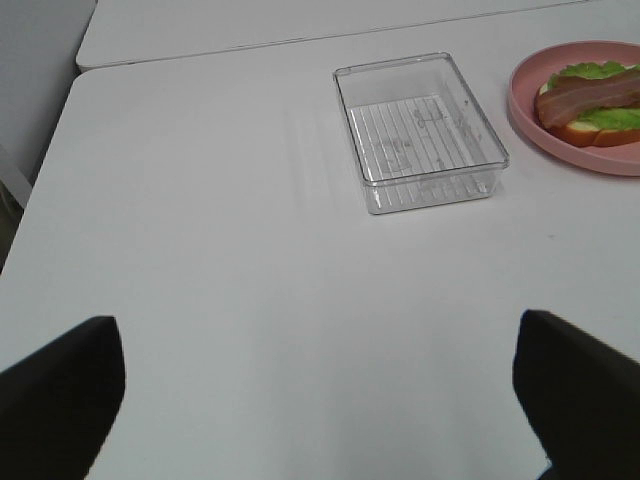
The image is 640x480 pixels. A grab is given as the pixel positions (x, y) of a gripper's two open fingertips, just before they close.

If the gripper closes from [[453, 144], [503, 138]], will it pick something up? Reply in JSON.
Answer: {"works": true}

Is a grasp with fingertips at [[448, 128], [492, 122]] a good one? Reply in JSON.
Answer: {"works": true}

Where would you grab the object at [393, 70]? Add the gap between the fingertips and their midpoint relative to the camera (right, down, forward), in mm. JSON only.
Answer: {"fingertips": [[442, 124], [491, 117]], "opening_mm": 52, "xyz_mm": [157, -103, 524]}

